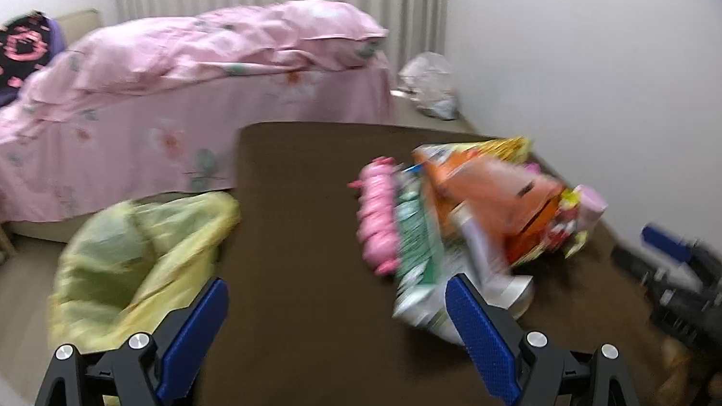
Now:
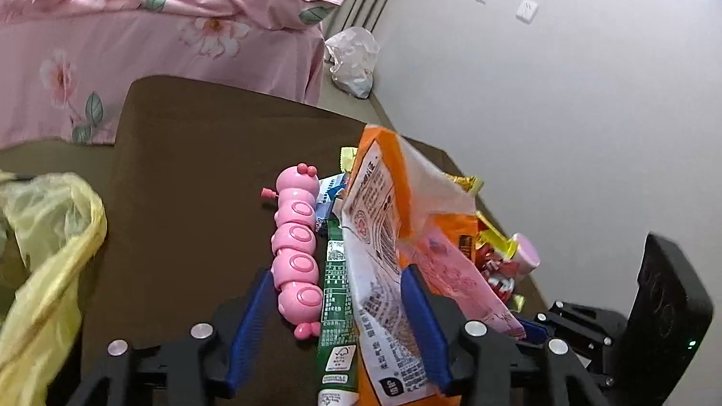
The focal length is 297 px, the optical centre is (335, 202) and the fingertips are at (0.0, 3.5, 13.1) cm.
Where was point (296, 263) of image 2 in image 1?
[378, 221]
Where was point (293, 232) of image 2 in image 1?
[375, 203]
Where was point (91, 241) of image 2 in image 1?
[228, 219]
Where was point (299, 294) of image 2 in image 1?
[381, 239]
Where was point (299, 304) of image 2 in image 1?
[381, 246]
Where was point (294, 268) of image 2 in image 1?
[377, 225]
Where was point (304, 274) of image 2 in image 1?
[386, 227]
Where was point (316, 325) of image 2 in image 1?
[395, 260]
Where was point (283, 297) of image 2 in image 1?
[370, 244]
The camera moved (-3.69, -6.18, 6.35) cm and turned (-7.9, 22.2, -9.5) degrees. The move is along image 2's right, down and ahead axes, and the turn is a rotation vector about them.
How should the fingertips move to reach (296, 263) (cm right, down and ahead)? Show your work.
Match in image 1: (378, 221)
Lens distortion: small
With the camera's turn undone = (378, 221) rotated by (7.9, -22.2, 9.5) degrees = (261, 177)
Shift in y = 177 - 263 = -86 px
Pixels from centre = 177 - 202 = -25 px
Depth = (focal length * move down - pixels from centre * move ahead) / shift = (297 * (-6.18) - (-25) * 6.35) / (-86) = (-1835.46 - (-158.75)) / (-86) = -1676.71 / (-86) = 19.5 cm
Right of the camera = (x - centre x) * depth / focal length = (296 - 335) * 19.5 / 297 = -2.6 cm
Down from the camera = (y - centre y) * depth / focal length = (263 - 202) * 19.5 / 297 = 4.0 cm
From the fingertips = (right, down, depth) - fingertips = (-2.6, 4.0, 19.5) - (0.0, 3.5, 13.1) = (-2.6, 0.5, 6.4) cm
Between the fingers? no
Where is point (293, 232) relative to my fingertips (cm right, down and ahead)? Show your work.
Match in image 1: (375, 203)
Lens distortion: small
With the camera's turn undone = (375, 203) rotated by (7.9, -22.2, 9.5) degrees = (261, 158)
Shift in y = 158 - 232 = -74 px
Pixels from centre = 158 - 202 = -44 px
Depth = (focal length * move down - pixels from centre * move ahead) / shift = (297 * (-6.18) - (-44) * 6.35) / (-74) = (-1835.46 - (-279.4)) / (-74) = -1556.06 / (-74) = 21.0 cm
Right of the camera = (x - centre x) * depth / focal length = (293 - 335) * 21.0 / 297 = -3.0 cm
Down from the camera = (y - centre y) * depth / focal length = (232 - 202) * 21.0 / 297 = 2.1 cm
From the fingertips = (right, down, depth) - fingertips = (-3.0, 2.1, 21.0) - (0.0, 3.5, 13.1) = (-3.0, -1.4, 7.9) cm
Between the fingers? no
